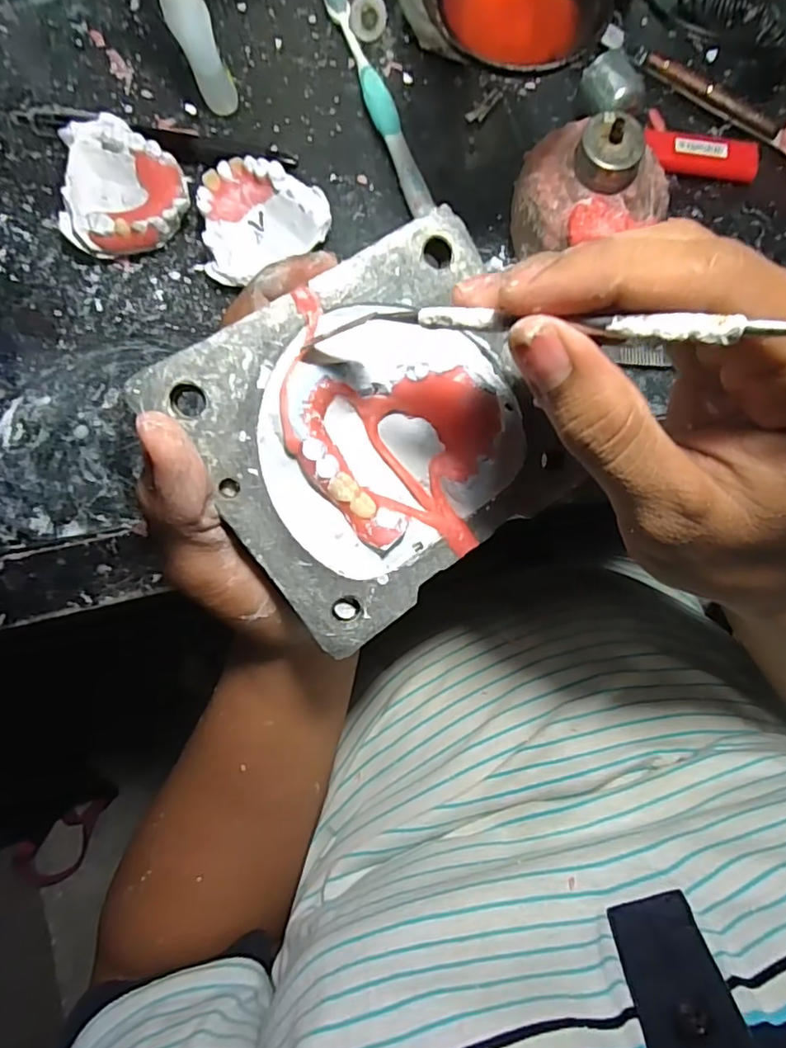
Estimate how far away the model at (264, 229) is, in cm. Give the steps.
Opposite edges: (198, 212), (331, 212)
Real size ≈ 6.8 cm
Size in the image = 331 - 198 = 133 px
Focal length ≈ 560 px
Depth = focal length * real size / size in the image = 560 * 6.8 / 133 = 28.6 cm
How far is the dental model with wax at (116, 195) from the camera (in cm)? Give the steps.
Opposite edges: (110, 113), (110, 259)
Real size ≈ 7.4 cm
Size in the image = 259 - 113 = 146 px
Depth = focal length * real size / size in the image = 560 * 7.4 / 146 = 28.4 cm
